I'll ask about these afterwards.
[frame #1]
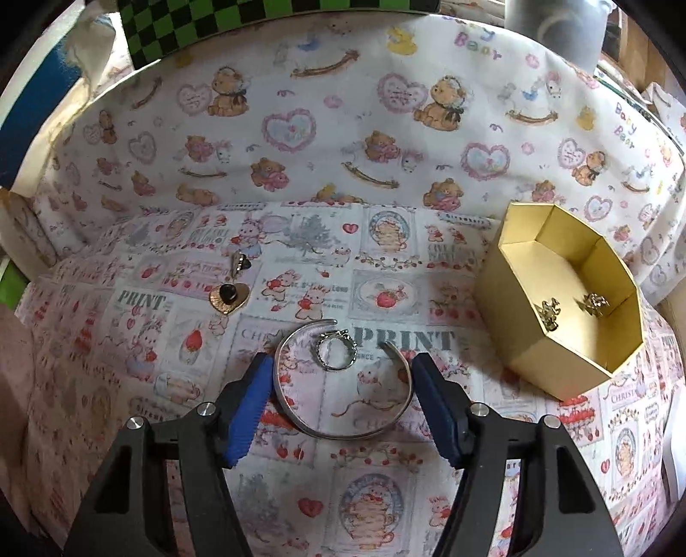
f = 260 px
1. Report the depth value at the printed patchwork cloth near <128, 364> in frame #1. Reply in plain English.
Somewhere near 12.0 centimeters.
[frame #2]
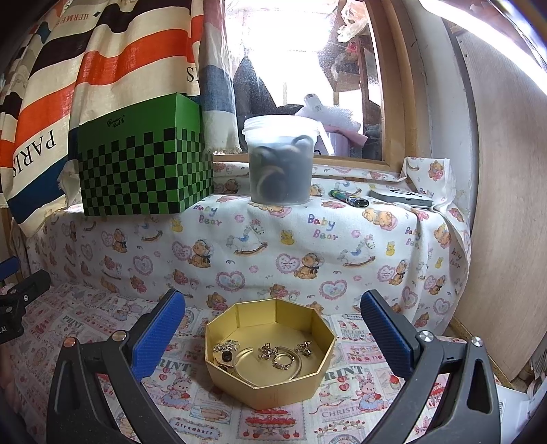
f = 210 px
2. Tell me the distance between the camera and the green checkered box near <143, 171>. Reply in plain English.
Around 19.2 centimeters.
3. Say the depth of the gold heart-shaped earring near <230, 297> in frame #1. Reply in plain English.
14.6 centimeters or so.
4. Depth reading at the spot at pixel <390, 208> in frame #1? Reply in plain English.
The spot at pixel <390, 208> in frame #1 sits about 18.6 centimeters away.
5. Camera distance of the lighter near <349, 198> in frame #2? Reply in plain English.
Around 25.7 centimeters.
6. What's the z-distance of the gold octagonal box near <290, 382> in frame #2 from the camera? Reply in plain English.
I'd say 12.6 centimeters.
